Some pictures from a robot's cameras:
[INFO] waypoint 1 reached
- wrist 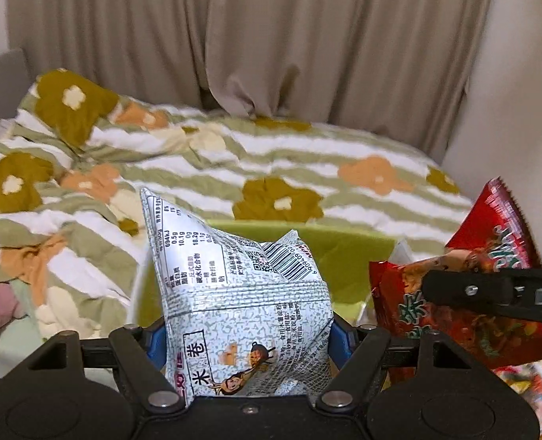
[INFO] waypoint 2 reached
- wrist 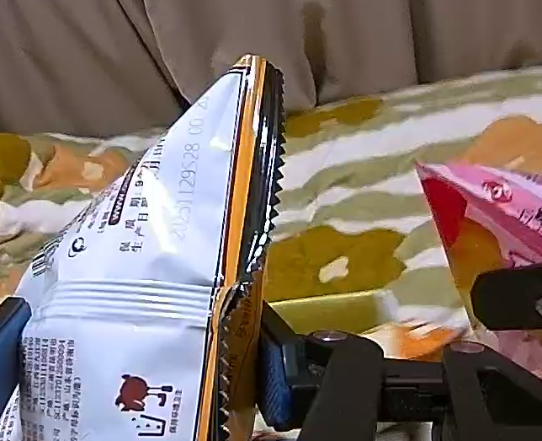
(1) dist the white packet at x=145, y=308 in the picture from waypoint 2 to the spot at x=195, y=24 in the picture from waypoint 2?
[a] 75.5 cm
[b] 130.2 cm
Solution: b
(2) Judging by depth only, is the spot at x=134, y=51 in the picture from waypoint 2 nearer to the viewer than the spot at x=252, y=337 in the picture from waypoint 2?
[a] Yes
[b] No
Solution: b
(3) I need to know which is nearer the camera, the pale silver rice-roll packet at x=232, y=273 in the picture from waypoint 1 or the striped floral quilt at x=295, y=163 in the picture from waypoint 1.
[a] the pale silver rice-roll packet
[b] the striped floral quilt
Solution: a
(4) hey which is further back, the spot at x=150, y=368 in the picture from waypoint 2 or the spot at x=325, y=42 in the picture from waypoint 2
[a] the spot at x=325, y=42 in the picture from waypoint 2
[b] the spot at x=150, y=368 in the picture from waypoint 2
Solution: a
